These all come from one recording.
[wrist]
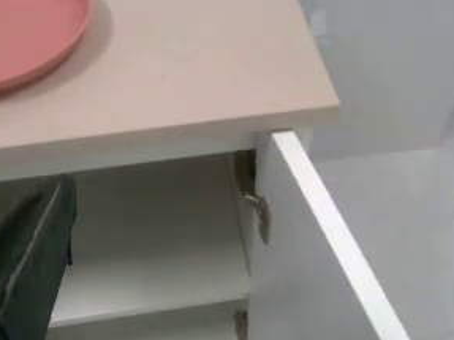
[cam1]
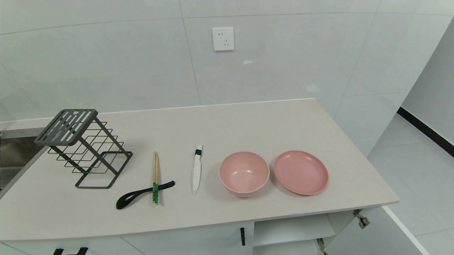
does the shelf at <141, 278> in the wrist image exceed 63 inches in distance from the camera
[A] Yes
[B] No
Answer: [B]
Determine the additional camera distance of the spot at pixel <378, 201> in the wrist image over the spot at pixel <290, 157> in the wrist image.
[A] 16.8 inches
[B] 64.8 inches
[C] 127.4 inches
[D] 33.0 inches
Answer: [D]
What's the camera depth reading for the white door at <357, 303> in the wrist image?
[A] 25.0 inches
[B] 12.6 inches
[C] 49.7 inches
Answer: [B]
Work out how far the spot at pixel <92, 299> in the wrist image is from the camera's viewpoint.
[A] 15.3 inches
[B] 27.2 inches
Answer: [B]
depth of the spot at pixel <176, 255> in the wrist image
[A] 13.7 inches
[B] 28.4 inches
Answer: [B]
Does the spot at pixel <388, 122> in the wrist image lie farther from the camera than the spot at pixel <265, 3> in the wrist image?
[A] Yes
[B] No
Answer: [A]
